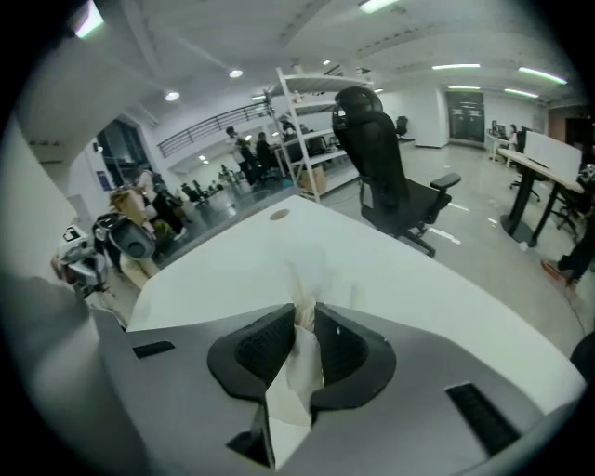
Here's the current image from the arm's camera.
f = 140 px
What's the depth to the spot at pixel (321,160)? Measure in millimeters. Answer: 1948 millimeters or so.
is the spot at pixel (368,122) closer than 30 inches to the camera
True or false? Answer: true
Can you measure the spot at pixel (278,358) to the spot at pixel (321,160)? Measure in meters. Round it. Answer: I get 2.26 meters.
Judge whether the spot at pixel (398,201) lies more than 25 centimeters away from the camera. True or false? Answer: true
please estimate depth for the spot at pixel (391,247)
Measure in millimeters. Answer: 174 millimeters from the camera.
